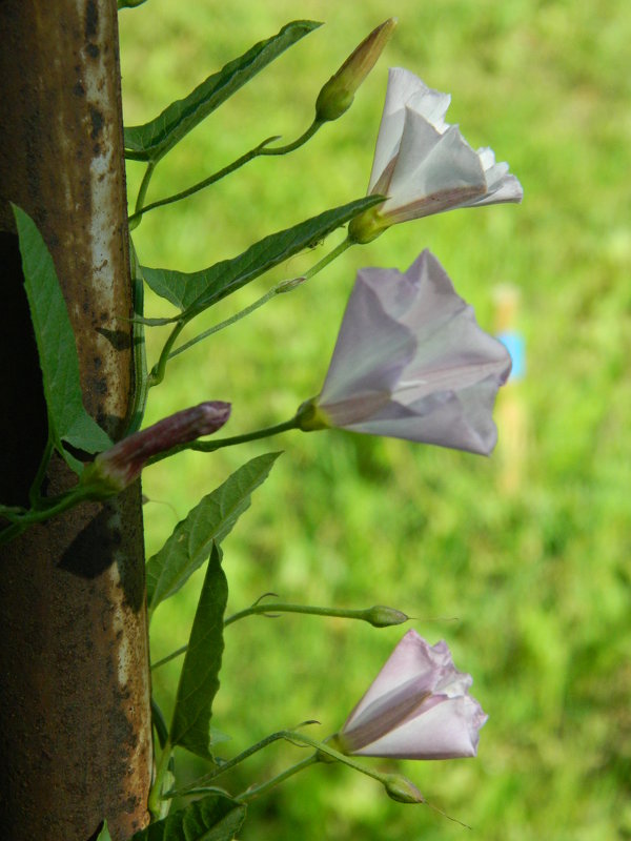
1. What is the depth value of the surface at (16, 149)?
233 mm
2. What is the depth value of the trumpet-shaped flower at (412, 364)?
246 mm
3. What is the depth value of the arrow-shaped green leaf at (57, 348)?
235 mm
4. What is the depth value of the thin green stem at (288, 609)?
279 mm
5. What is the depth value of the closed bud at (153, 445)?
230 mm
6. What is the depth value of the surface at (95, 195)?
240 mm
